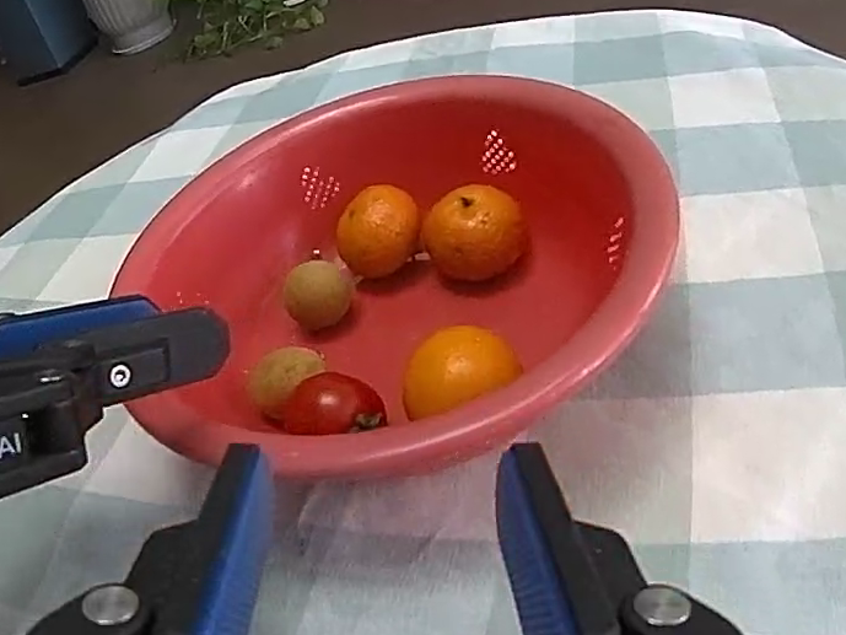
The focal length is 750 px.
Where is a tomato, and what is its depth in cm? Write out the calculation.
Pixel: (333, 405)
Endpoints: (284, 405), (381, 399)
Size in the image = √((381 - 284)² + (405 - 399)²) = 97 px
Actual size ≈ 3.1 cm
Depth = focal length · actual size / size in the image = 750 · 3.1 / 97 = 24.0 cm
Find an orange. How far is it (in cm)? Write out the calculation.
Pixel: (456, 366)
Endpoints: (403, 388), (508, 342)
Size in the image = √((508 - 403)² + (388 - 342)²) = 115 px
Actual size ≈ 3.5 cm
Depth = focal length · actual size / size in the image = 750 · 3.5 / 115 = 22.8 cm
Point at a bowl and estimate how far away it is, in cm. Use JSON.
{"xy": [593, 183], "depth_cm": 26.0}
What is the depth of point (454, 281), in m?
0.301
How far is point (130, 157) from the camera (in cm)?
48.1
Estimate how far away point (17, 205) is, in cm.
175.8
